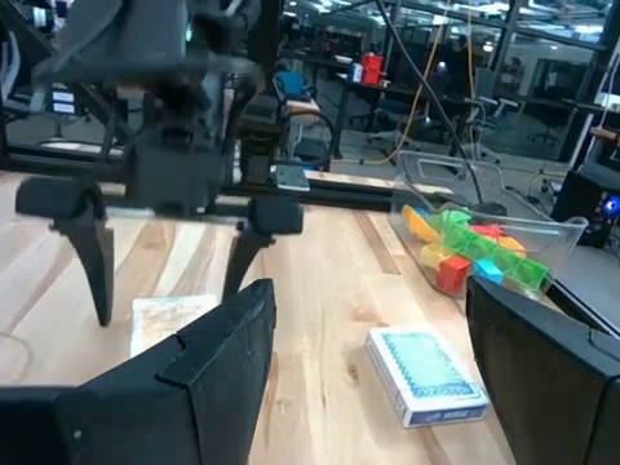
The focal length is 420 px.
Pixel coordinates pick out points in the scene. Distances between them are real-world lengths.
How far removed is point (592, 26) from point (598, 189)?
99.86 inches

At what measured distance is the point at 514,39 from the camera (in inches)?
170.65

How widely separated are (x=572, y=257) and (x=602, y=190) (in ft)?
1.80

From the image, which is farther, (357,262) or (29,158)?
(29,158)

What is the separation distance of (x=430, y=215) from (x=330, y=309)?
0.667ft

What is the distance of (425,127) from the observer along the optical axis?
405.0 centimetres

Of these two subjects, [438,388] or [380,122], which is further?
[380,122]

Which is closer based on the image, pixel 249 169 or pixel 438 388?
pixel 438 388

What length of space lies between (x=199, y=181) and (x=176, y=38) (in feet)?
0.26

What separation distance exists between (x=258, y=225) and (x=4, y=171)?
1.624ft

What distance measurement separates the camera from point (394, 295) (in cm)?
45.5

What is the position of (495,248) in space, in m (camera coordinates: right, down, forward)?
(0.211, 0.018, 0.464)

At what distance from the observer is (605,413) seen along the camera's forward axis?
62 millimetres

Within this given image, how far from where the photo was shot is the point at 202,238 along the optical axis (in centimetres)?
51.1

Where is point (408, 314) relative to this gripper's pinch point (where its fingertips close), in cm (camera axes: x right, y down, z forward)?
(8.3, 6.7, 31.7)

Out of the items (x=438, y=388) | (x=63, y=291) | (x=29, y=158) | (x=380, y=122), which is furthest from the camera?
(x=380, y=122)

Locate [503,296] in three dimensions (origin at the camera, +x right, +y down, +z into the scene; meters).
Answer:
(0.045, 0.015, 0.095)

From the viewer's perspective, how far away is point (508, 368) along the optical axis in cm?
9.2

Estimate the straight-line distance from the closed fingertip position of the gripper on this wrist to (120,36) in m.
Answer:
0.20

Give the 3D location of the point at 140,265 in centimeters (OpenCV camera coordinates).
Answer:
(-17.2, 3.3, 44.0)

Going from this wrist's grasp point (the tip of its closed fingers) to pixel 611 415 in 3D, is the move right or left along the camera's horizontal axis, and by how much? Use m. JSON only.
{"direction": "right", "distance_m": 0.028}

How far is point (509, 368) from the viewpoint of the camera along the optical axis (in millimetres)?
89

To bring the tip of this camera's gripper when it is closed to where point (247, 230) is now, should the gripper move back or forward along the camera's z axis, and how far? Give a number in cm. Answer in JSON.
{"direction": "forward", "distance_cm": 20.6}

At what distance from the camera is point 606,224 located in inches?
115.20

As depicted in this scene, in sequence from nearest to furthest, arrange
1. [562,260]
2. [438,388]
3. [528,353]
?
[528,353] → [438,388] → [562,260]

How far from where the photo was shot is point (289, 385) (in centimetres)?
32.2

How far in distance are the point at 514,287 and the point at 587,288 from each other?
7.835 feet
